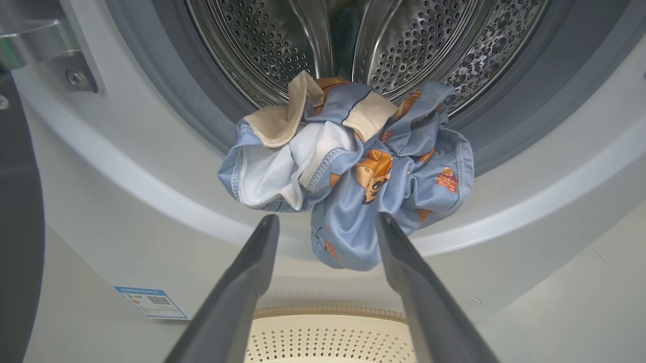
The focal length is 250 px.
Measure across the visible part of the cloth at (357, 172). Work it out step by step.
Physical size ~ 18.5 cm
Edge pixels: (223, 162), (472, 182)
Size in the image = sqrt((472 - 223)**2 + (182 - 162)**2) = 250 px
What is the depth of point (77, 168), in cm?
18.8
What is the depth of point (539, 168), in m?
0.210
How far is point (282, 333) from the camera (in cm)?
31.2
